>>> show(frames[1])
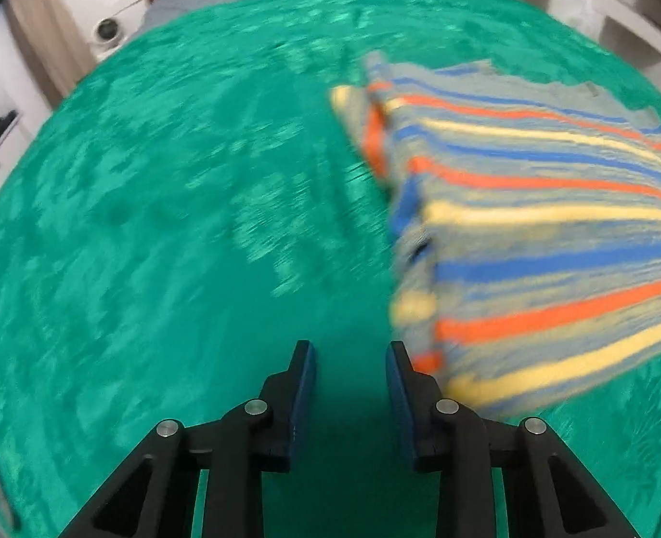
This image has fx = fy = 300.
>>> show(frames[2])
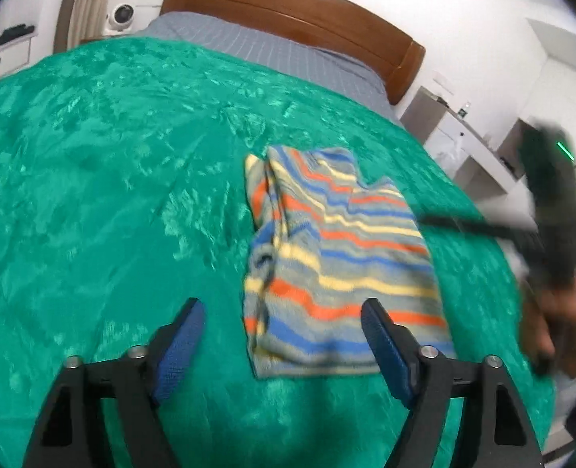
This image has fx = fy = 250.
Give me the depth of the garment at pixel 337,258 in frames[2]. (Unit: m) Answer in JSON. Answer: {"estimate_m": 0.207}
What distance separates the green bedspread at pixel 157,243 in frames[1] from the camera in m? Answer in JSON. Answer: {"estimate_m": 0.149}
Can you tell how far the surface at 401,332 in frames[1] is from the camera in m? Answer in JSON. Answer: {"estimate_m": 0.113}
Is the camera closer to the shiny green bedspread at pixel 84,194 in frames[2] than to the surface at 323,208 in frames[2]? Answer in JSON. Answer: {"estimate": true}
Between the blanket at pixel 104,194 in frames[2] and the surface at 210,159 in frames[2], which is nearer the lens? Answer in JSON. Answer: {"estimate": "blanket at pixel 104,194 in frames[2]"}
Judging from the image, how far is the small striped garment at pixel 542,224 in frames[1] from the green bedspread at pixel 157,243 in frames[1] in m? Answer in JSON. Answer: {"estimate_m": 0.210}
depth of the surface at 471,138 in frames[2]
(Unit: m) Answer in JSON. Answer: {"estimate_m": 1.318}
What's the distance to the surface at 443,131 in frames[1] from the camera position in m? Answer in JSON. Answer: {"estimate_m": 0.161}
